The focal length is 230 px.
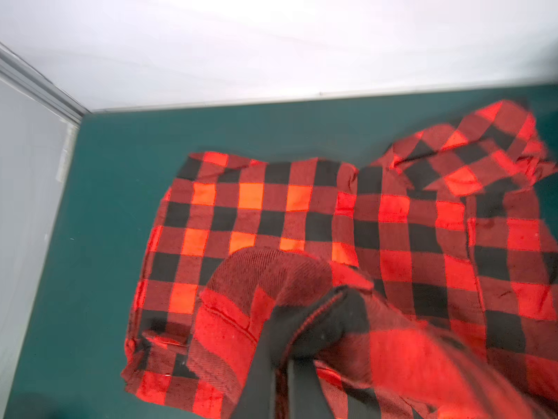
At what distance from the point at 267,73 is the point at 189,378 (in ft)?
1.46

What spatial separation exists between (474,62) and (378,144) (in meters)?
0.17

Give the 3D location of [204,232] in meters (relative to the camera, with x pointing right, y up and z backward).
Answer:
(-0.123, -0.036, -0.389)

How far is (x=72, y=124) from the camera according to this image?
19.00 inches

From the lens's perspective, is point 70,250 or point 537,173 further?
point 70,250

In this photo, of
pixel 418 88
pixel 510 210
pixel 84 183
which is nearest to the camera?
pixel 510 210

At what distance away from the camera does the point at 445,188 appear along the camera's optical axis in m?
0.35

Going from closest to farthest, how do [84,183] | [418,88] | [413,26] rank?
[413,26], [418,88], [84,183]

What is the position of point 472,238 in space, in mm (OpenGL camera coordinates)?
(277, -38, -336)

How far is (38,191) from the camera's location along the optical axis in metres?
0.43

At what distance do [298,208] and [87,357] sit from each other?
388 mm

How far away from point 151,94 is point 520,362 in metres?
0.68

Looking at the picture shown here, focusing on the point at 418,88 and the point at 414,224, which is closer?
the point at 414,224

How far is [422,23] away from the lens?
30.1 centimetres

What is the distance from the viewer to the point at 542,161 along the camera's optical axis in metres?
0.35

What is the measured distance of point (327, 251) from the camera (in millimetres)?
343

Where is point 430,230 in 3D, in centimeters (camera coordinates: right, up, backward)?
(22.3, -2.9, -34.5)

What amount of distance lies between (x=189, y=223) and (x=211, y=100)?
0.741 feet

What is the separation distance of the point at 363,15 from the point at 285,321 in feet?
1.16

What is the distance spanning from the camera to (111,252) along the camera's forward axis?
0.40 meters

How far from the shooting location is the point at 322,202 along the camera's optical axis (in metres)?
0.37

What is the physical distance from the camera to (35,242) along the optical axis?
421 mm
